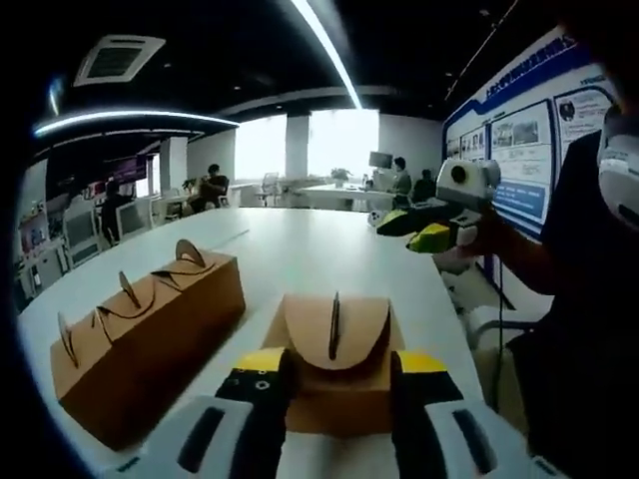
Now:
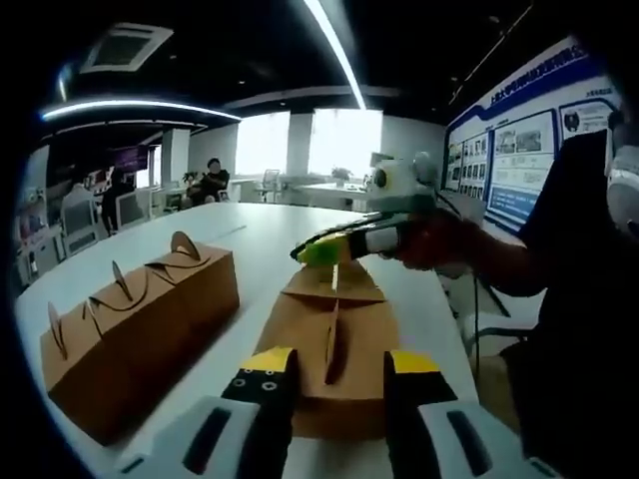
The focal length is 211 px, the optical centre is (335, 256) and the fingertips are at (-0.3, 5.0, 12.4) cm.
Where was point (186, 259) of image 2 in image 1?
[191, 266]
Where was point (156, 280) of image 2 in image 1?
[163, 288]
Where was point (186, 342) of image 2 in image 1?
[193, 347]
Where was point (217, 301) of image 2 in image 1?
[223, 306]
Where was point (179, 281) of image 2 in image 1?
[185, 288]
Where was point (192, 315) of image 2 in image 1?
[199, 321]
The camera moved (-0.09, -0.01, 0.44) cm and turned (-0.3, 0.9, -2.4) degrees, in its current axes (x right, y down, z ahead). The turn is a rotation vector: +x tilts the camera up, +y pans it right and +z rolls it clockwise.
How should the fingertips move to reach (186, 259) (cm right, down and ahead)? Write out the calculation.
Same point in image 1: (191, 266)
Lens distortion: too large to triangulate
Estimated depth ≈ 20.6 cm
Right of the camera ≈ -17.8 cm
Down from the camera ≈ 0.4 cm
Offset = (right, down, depth) − fingertips = (-17.8, 0.4, 20.6) − (-0.3, 5.0, 12.4) = (-17.5, -4.6, 8.2) cm
Between the fingers? no
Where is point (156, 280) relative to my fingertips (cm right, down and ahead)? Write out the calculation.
Same point in image 1: (163, 288)
Lens distortion: too large to triangulate
Estimated depth ≈ 15.9 cm
Right of the camera ≈ -18.6 cm
Down from the camera ≈ 2.5 cm
Offset = (right, down, depth) − fingertips = (-18.6, 2.5, 15.9) − (-0.3, 5.0, 12.4) = (-18.3, -2.5, 3.5) cm
Between the fingers? no
